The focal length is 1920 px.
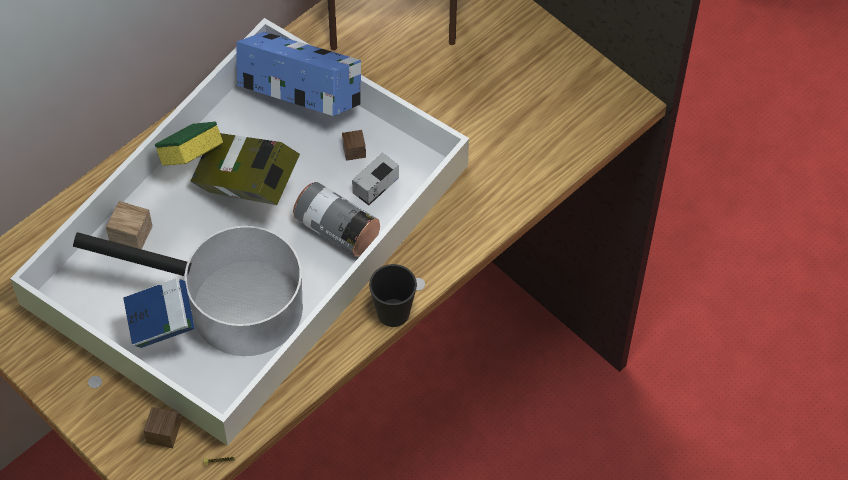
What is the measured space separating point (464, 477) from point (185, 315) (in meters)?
1.107

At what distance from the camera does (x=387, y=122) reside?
10.006 ft

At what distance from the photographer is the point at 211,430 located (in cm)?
274.4

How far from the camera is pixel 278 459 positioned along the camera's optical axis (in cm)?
372.0

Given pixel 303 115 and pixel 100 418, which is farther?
pixel 303 115

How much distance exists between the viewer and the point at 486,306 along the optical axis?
12.814ft

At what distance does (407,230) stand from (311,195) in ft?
0.514

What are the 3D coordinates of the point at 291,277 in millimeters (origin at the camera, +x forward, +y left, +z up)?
(2884, 199, -56)

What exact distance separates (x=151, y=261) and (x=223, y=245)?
0.120 m

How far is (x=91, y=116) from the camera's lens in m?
3.155

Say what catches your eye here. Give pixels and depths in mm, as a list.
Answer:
- box (246, 169): 2864 mm
- can (336, 218): 2878 mm

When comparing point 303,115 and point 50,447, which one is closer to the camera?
point 303,115

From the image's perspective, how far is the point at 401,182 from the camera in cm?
298.9

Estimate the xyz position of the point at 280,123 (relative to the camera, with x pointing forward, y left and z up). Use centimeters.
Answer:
(304.7, 22.8, 18.5)

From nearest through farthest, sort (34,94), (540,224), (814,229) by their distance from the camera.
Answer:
(34,94)
(540,224)
(814,229)

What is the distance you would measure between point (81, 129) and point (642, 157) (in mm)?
936

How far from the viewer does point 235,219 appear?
9.681 ft

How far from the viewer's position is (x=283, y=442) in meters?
3.740
